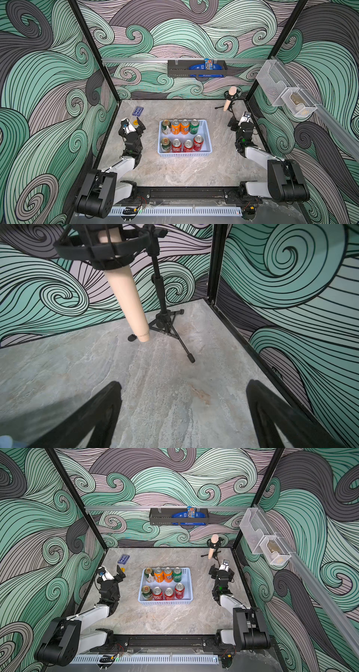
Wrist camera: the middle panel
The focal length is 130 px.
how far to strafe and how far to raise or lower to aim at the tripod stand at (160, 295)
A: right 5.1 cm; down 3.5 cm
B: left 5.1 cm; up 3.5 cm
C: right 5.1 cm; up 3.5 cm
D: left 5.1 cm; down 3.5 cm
B: left 5.1 cm; up 3.5 cm
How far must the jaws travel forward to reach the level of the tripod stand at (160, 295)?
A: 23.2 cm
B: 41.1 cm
A: 23.2 cm
